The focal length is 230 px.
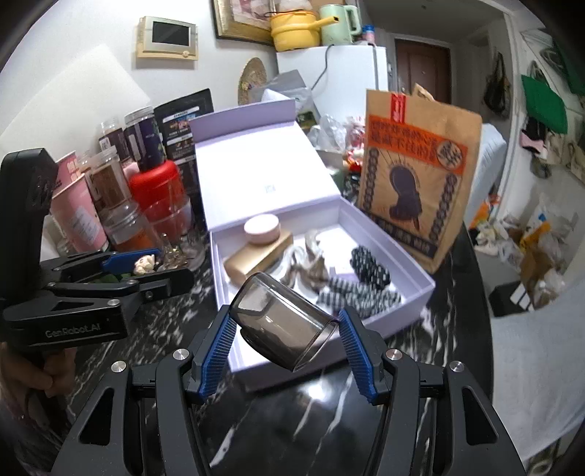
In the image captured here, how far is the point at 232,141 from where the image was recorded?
0.401m

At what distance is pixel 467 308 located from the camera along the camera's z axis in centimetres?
22.8

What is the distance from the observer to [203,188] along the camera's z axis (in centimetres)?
35.3

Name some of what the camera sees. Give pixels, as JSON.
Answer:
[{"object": "smoky transparent cup", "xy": [282, 322]}]

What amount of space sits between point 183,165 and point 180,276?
37.7 cm

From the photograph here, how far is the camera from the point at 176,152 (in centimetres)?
40.6

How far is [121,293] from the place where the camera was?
0.097 metres

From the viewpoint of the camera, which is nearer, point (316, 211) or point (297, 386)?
point (297, 386)

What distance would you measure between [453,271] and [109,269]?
432 millimetres

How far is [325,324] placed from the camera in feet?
0.285

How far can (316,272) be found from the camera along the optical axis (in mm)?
281

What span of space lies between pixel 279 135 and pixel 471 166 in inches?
13.82

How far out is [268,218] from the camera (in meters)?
0.323

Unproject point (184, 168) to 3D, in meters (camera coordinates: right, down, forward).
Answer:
(-0.223, -0.175, 0.425)

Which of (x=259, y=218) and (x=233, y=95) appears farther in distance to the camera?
(x=233, y=95)

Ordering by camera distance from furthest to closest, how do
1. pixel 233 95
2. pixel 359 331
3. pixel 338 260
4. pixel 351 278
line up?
pixel 233 95 → pixel 338 260 → pixel 351 278 → pixel 359 331

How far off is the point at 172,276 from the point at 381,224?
11.52 inches

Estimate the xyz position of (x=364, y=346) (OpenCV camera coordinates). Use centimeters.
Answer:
(2.9, 3.7, 7.8)
